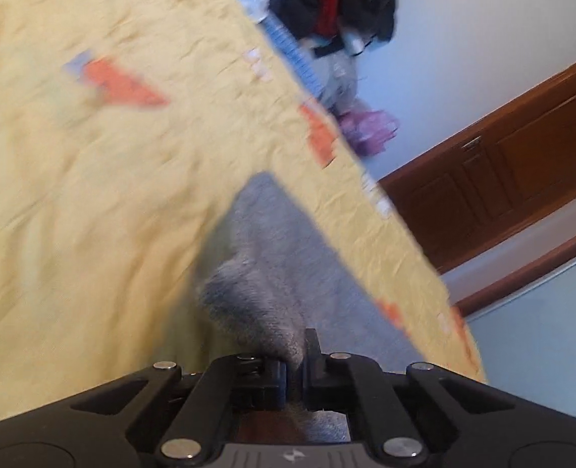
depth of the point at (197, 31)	16 in
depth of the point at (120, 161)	9 in
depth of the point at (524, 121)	81 in
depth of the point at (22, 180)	6 in
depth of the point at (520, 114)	80 in
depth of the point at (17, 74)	7 in
